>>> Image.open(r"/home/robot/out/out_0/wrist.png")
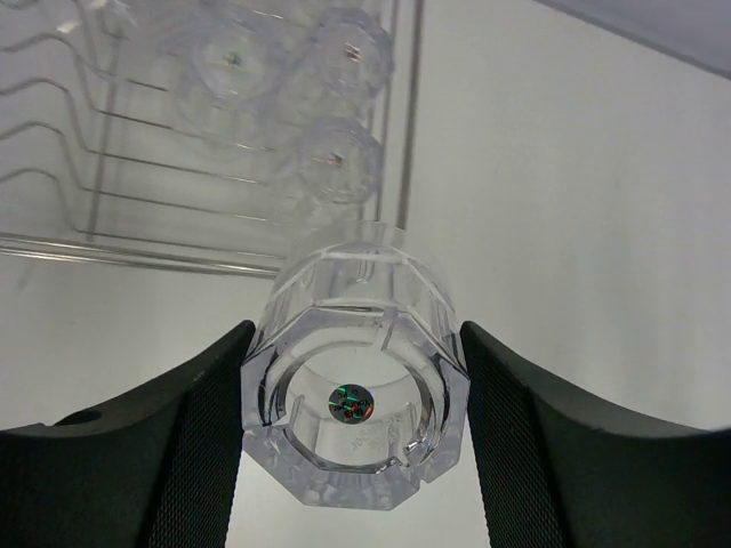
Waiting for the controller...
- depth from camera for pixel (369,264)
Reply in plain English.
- About 14.6 cm from the camera.
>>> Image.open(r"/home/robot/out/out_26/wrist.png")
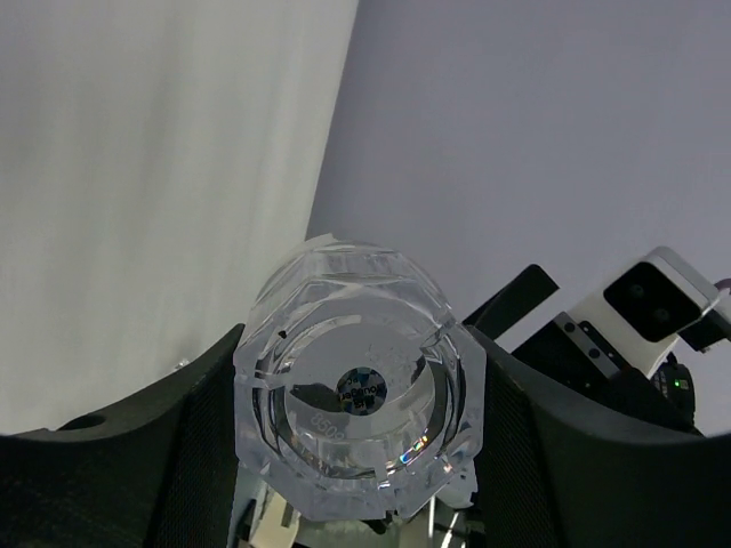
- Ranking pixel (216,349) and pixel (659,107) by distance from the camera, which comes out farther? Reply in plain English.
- Pixel (659,107) lies farther out.
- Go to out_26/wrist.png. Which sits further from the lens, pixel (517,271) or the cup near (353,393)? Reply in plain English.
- Pixel (517,271), it's more distant.
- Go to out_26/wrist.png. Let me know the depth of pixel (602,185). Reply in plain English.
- It's roughly 74.9 cm from the lens.
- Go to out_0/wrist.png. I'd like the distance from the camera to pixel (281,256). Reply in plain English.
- Close to 39.8 cm.
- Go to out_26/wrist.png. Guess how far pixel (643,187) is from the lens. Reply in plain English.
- Around 73.9 cm.
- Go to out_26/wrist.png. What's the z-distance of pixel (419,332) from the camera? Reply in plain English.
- 10.7 cm or so.
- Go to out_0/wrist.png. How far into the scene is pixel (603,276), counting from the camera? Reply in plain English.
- 54.2 cm from the camera.
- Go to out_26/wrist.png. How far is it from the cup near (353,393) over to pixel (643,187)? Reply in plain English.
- I'd say 80.2 cm.
